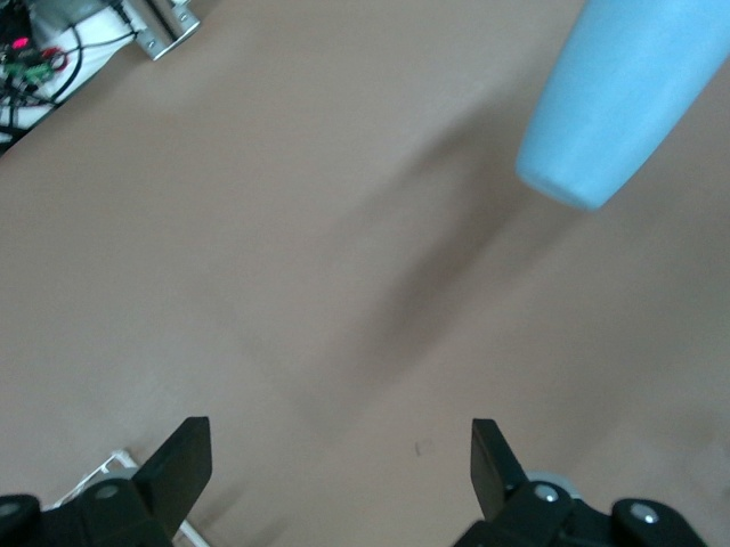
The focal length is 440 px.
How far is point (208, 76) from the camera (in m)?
0.610
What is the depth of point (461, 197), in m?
0.622
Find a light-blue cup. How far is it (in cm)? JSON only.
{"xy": [637, 59], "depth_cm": 24.5}
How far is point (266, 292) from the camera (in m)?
0.606
